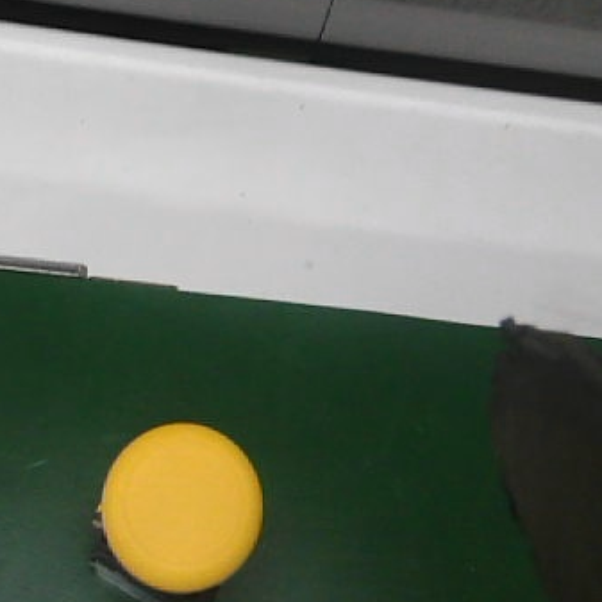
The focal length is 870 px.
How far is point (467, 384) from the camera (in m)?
0.306
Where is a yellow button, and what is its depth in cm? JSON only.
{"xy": [181, 502], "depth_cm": 20.5}
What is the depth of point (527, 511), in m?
0.104
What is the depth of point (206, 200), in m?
0.410
